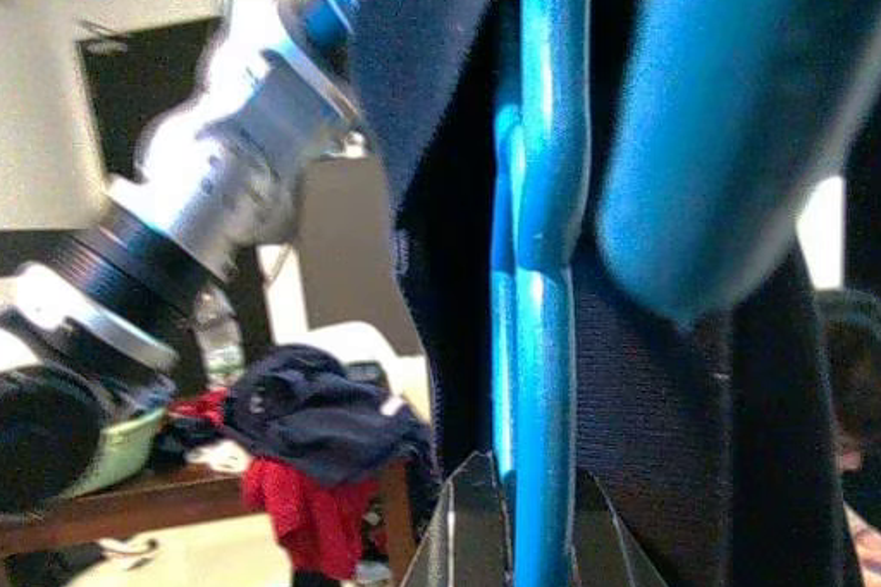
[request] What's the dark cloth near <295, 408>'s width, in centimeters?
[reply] Approx. 14.5 cm
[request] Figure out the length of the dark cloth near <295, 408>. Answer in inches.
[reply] Approx. 9.2 in
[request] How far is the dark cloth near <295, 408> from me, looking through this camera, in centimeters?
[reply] Approx. 95.3 cm
